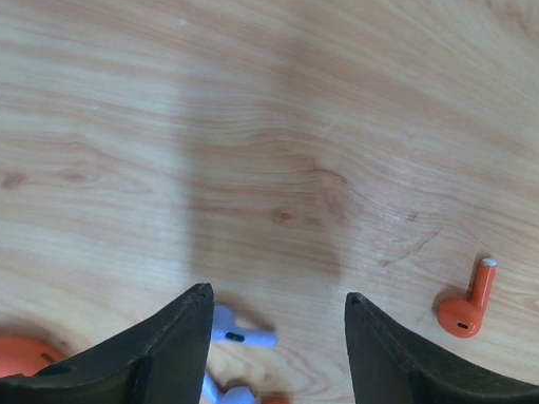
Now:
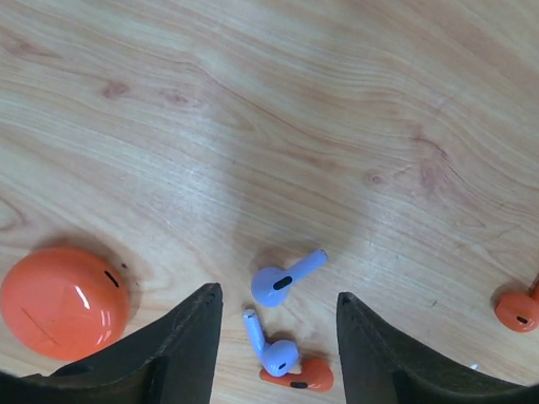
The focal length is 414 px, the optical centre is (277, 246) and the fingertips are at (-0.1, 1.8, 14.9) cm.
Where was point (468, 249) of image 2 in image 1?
[395, 265]
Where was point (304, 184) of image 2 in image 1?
[215, 233]
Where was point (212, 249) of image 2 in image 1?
[144, 312]
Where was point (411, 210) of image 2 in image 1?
[327, 238]
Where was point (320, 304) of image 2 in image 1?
[264, 345]
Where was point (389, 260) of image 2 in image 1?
[319, 290]
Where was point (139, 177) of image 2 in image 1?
[57, 257]
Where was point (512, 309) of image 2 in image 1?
[452, 316]
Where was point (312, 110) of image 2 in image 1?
[204, 162]
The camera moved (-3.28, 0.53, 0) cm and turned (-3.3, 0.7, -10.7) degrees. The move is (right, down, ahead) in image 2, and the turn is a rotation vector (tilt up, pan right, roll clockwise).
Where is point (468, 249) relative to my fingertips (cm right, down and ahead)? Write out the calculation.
In image 1: (395, 265)
Lens distortion: small
Corrected for the turn = (395, 265) rotated by (3.3, -0.7, 10.7) degrees = (386, 262)
Disparity in x = 386 − 468 = -82 px
Pixels from centre = 386 − 277 = 109 px
Depth = (focal length × move right − pixels from centre × move ahead) / disparity = (414 × (-3.28) − 109 × 0) / (-82) = (-1357.92 − 0) / (-82) = -1357.92 / (-82) = 16.6 cm
Right of the camera = (x − centre x) × depth / focal length = (468 − 277) × 16.6 / 414 = 7.7 cm
Down from the camera = (y − centre y) × depth / focal length = (249 − 246) × 16.6 / 414 = 0.1 cm
From the fingertips = (right, down, depth) − fingertips = (7.7, 0.1, 16.6) − (-0.1, 1.8, 14.9) = (7.8, -1.7, 1.7) cm
Would the fingertips close on that exact spot? no
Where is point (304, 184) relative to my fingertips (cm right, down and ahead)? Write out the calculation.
In image 1: (215, 233)
Lens distortion: small
Corrected for the turn = (215, 233) rotated by (3.3, -0.7, 10.7) degrees = (215, 197)
Disparity in x = 215 − 304 = -89 px
Pixels from centre = 215 − 277 = -62 px
Depth = (focal length × move right − pixels from centre × move ahead) / disparity = (414 × (-3.28) − (-62) × 0) / (-89) = (-1357.92 − 0) / (-89) = -1357.92 / (-89) = 15.3 cm
Right of the camera = (x − centre x) × depth / focal length = (304 − 277) × 15.3 / 414 = 1.0 cm
Down from the camera = (y − centre y) × depth / focal length = (184 − 246) × 15.3 / 414 = -2.3 cm
From the fingertips = (right, down, depth) − fingertips = (1.0, -2.3, 15.3) − (-0.1, 1.8, 14.9) = (1.1, -4.1, 0.4) cm
Would the fingertips close on that exact spot? no
